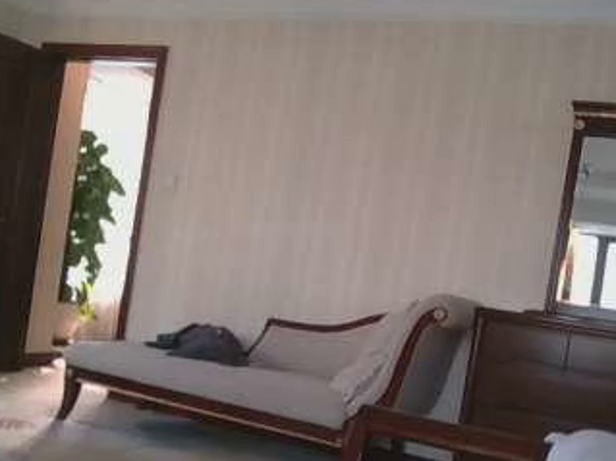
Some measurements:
the surface at 535,382 distance from viewpoint (cm) = 308
the surface at 613,238 distance from viewpoint (cm) = 346
the surface at 155,386 distance from viewpoint (cm) = 350
the surface at 387,278 distance from viewpoint (cm) = 390
the surface at 240,232 distance from viewpoint (cm) = 429
